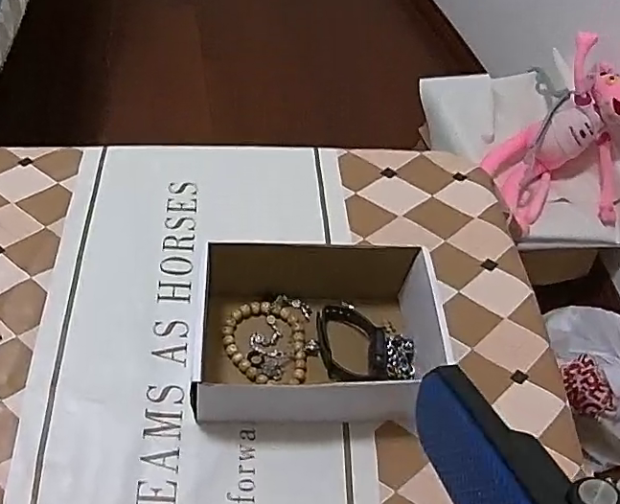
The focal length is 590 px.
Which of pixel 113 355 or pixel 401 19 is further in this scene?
pixel 401 19

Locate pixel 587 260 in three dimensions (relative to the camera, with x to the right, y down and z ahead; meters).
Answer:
(0.534, 0.025, 1.035)

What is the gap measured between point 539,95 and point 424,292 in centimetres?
87.2

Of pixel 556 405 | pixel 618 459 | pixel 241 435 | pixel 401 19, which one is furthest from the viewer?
pixel 401 19

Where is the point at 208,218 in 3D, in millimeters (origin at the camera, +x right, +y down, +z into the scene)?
(-96, -31, 552)

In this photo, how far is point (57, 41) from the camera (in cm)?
147.5

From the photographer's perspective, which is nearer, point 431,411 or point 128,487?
point 431,411

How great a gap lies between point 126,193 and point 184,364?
199 millimetres

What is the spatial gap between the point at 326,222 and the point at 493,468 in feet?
1.591

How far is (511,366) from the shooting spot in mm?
496

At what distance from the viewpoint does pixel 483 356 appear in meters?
0.499

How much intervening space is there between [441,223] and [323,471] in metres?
0.284

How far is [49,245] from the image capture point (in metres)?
0.503

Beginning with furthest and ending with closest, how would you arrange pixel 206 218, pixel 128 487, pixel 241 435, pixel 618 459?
1. pixel 618 459
2. pixel 206 218
3. pixel 241 435
4. pixel 128 487

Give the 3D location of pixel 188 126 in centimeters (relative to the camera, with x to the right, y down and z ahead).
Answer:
(-27.5, -28.9, 130.8)

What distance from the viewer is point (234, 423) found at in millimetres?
430

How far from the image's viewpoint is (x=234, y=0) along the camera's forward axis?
1.716m

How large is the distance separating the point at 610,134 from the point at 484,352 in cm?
70.1

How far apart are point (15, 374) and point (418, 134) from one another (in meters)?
1.170

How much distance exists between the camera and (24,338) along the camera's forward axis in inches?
17.34

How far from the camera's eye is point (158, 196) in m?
0.561

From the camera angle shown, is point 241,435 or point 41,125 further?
point 41,125

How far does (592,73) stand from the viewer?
973 mm
